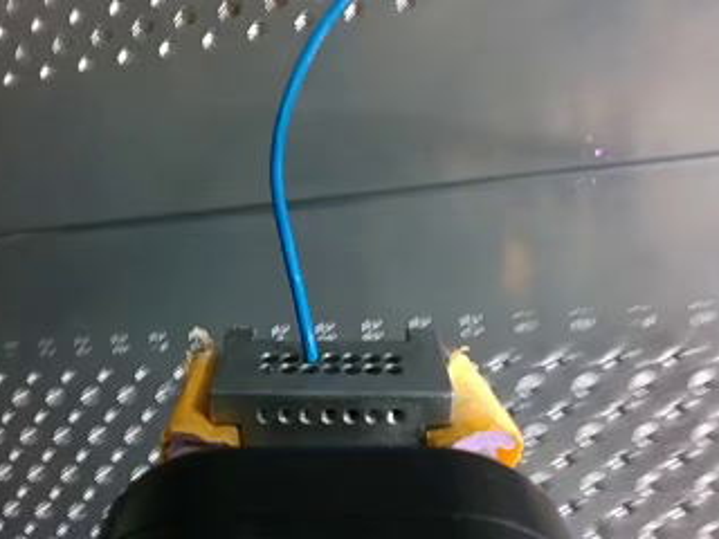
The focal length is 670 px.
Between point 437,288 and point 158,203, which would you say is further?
point 158,203

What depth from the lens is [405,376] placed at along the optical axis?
0.378ft

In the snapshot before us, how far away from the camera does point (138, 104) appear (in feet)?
0.931

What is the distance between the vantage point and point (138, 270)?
11.65 inches

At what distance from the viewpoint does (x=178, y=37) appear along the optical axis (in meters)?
0.275

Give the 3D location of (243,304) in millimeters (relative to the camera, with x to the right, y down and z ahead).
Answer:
(-50, 15, 286)

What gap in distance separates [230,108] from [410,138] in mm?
75

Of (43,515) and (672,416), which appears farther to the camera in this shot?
(43,515)

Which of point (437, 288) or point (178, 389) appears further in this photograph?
point (178, 389)

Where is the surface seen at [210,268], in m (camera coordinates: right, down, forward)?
(-0.064, -0.001, 0.288)

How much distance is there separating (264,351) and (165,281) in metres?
0.185

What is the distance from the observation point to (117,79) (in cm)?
28.4

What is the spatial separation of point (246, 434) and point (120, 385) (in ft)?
0.709

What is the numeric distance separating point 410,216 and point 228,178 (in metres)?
0.078

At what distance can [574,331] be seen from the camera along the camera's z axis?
0.842 ft

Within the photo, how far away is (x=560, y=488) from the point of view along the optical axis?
0.267 m

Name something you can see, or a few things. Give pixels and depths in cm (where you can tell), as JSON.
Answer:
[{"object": "grey connector", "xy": [331, 376], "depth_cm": 11.5}, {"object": "blue cable", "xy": [288, 225]}, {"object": "table", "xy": [628, 448], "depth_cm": 25.9}]

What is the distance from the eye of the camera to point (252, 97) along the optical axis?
0.272 metres
